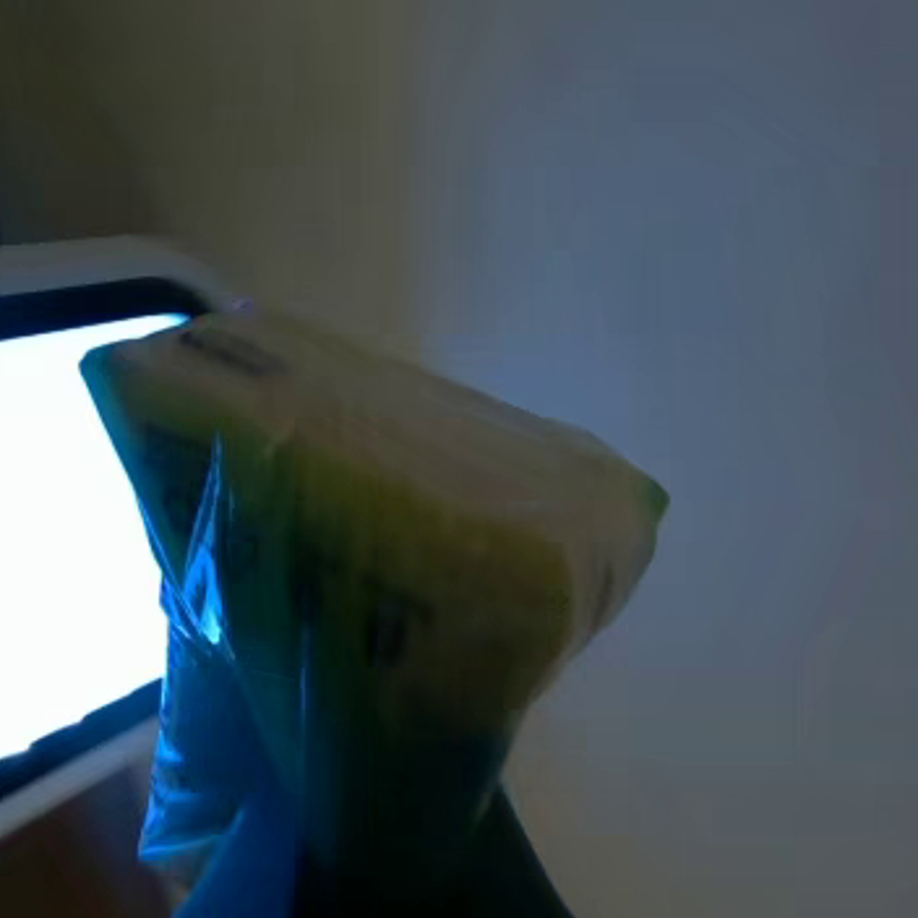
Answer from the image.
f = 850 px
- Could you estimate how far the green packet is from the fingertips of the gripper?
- 4.0 cm
